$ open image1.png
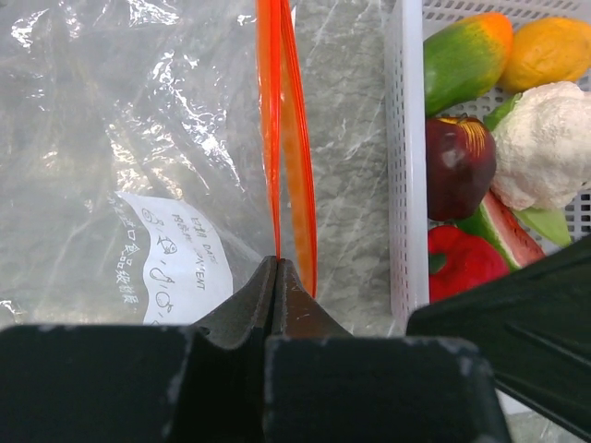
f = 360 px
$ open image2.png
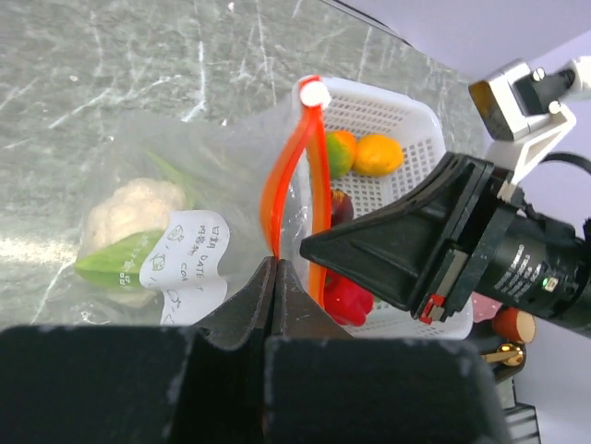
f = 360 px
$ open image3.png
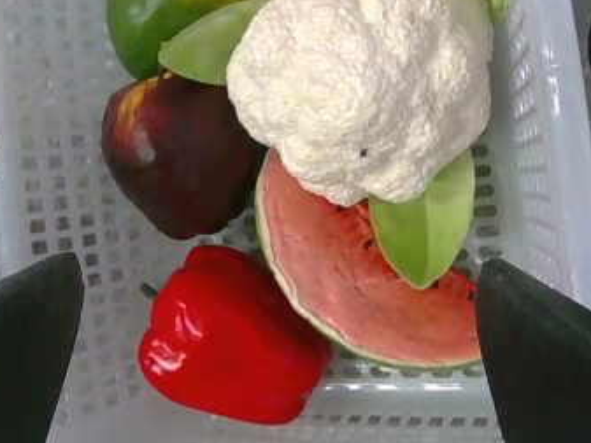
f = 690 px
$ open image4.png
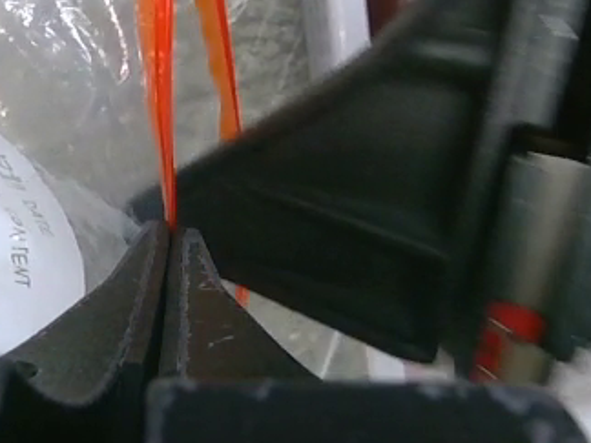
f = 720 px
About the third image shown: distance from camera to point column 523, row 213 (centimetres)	30
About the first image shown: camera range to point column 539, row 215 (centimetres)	34
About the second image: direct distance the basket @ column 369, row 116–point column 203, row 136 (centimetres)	24
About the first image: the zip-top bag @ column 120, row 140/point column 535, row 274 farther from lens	zip-top bag @ column 120, row 140
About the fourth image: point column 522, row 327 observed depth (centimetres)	14
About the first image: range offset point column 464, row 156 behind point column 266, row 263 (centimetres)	13
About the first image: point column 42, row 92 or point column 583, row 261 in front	point column 583, row 261
